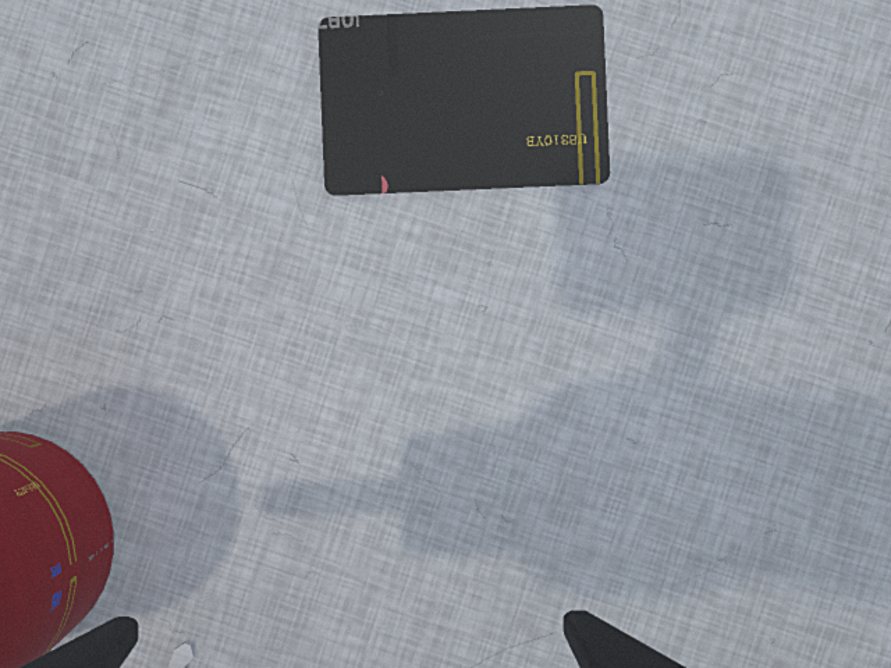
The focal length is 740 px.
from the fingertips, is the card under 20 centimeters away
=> Yes
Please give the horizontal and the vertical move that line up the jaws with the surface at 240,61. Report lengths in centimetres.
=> Move the gripper 3.8 centimeters left and 13.4 centimeters up.
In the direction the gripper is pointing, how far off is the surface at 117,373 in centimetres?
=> Approx. 8.3 centimeters.
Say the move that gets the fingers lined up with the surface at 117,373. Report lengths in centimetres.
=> That's 7.5 centimeters left and 3.9 centimeters up.
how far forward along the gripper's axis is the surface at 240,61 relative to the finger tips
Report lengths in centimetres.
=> 9.0 centimeters.
